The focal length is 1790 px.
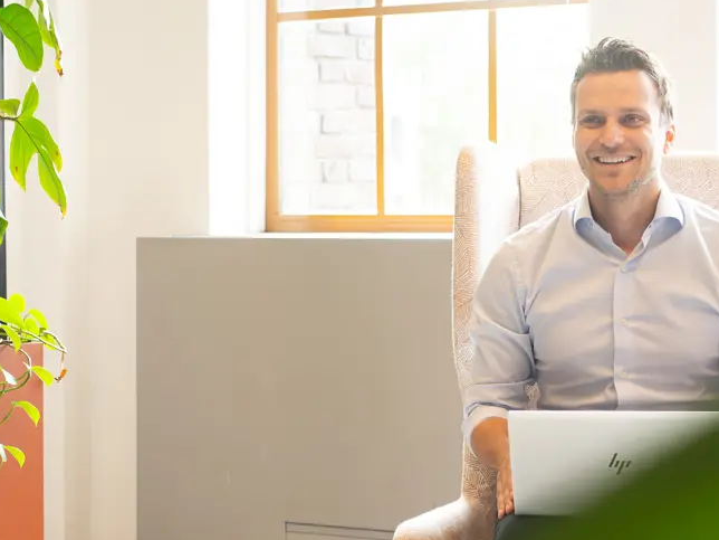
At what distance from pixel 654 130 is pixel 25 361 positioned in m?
1.70

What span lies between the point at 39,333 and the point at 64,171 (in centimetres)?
102

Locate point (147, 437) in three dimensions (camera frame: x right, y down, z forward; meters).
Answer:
(-0.57, 0.45, 4.83)

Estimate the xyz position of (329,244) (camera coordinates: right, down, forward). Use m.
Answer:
(-0.07, -0.06, 4.52)

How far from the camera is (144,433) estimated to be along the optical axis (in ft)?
15.9

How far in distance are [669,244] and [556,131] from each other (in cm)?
130

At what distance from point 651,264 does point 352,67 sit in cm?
173

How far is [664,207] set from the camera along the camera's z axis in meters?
3.41

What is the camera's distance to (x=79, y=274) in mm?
5055

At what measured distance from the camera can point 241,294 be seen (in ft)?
15.3

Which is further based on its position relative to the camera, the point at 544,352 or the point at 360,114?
the point at 360,114

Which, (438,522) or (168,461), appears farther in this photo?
(168,461)

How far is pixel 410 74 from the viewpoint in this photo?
4.88 m

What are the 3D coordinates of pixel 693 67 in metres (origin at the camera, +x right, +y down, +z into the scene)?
(0.79, -0.47, 4.17)

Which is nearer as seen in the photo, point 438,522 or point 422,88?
point 438,522

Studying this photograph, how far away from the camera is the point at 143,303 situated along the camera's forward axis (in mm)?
4822

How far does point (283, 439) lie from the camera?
459 centimetres

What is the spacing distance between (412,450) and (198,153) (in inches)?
41.9

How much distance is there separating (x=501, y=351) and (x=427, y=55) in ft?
5.22

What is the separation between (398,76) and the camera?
16.1 ft

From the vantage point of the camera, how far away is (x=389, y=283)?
445cm
